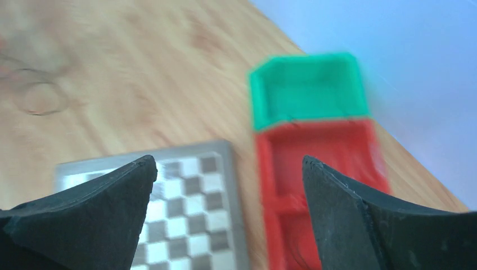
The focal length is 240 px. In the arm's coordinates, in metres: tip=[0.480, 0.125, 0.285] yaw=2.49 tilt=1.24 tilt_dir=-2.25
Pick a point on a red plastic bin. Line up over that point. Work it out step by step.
Red plastic bin: pixel (340, 142)
Where the gripper would land: (222, 201)
Error right in the picture ≈ 0.212 m
Error up in the picture ≈ 0.106 m
Picture right, in the arm's axes = (cos(yaw), sin(yaw)) = (cos(2.49), sin(2.49)) = (-0.795, 0.606)
Picture up, in the arm's axes = (-sin(yaw), cos(yaw)) = (-0.606, -0.795)
Move = error right × picture right + error up × picture up = 0.212 × (-0.795, 0.606) + 0.106 × (-0.606, -0.795) = (-0.233, 0.044) m
Goal = tip + move = (0.480, 0.125) + (-0.233, 0.044) = (0.247, 0.169) m
Length of the move = √((-0.233)² + 0.044²) = 0.237 m
Lined up before the move (within 0.02 m)? 0.237 ≥ 0.02, so no
